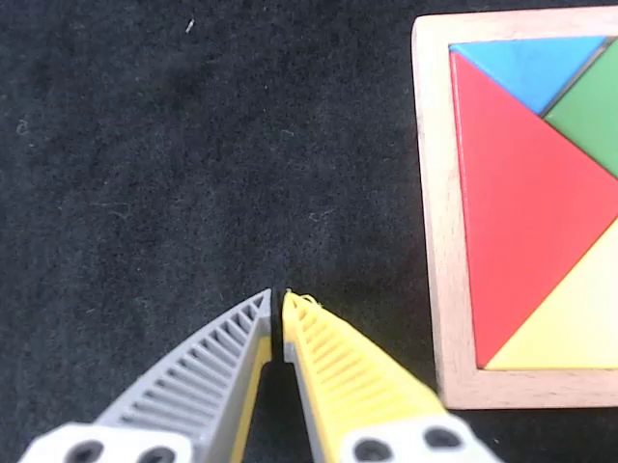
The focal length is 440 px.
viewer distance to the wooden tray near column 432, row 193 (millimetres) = 134
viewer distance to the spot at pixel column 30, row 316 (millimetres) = 139
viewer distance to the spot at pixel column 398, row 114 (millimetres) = 141
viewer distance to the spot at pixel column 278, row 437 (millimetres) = 130
